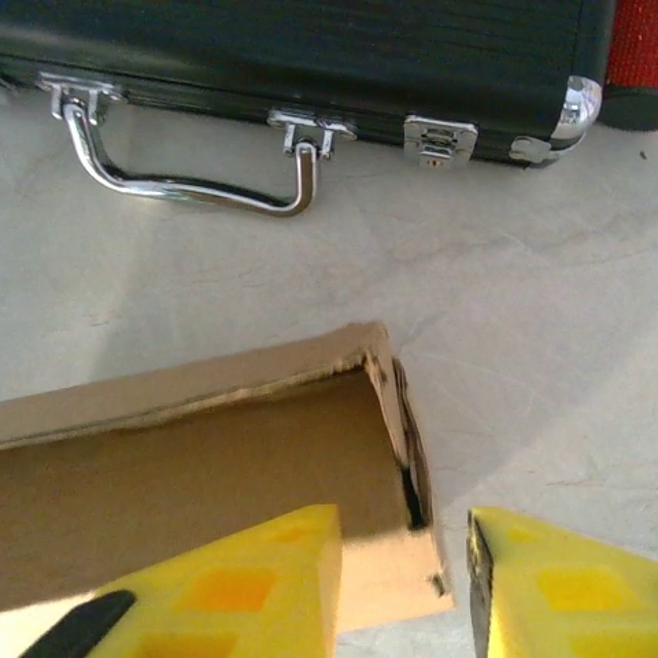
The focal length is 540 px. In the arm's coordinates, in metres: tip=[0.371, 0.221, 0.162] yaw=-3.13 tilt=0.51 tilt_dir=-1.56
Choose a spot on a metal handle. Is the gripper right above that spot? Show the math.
Metal handle: pixel (77, 99)
Going straight down, the gripper lands at: (401, 428)
Offset right in the image ~ -0.127 m
Offset up in the image ~ 0.135 m
Image right, in the arm's axes = (cos(yaw), sin(yaw)) = (cos(-3.13), sin(-3.13)) = (-1.000, -0.012)
Image up, in the arm's axes = (-sin(yaw), cos(yaw)) = (0.012, -1.000)
Move = offset right * image right + offset up * image up = -0.127 * (-1.000, -0.012) + 0.135 * (0.012, -1.000) = (0.129, -0.133) m
New position = tip + move = (0.371, 0.221) + (0.129, -0.133) = (0.500, 0.088) m
Distance to move = sqrt(0.129**2 + (-0.133)**2) = 0.185 m
Lined up (within 0.02 m)? 0.185 >= 0.02, so no
